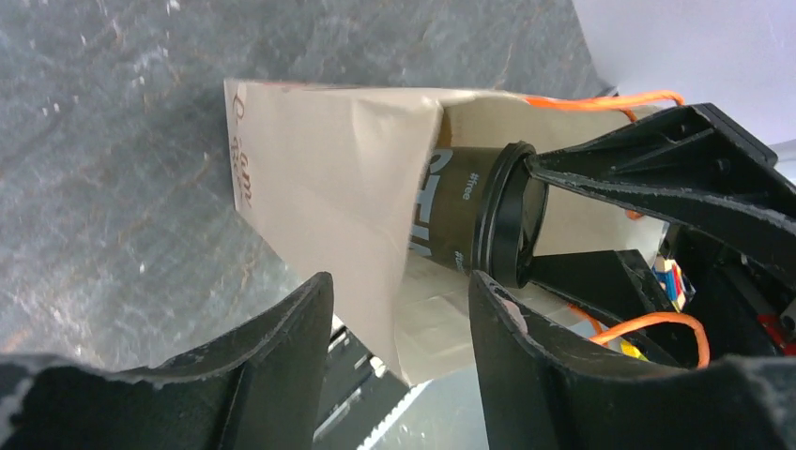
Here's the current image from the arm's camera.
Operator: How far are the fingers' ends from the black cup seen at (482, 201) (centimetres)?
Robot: approximately 7.7 cm
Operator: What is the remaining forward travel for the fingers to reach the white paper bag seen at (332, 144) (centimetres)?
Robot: approximately 7.3 cm
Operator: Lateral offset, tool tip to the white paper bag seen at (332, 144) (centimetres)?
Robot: left by 3.2 cm
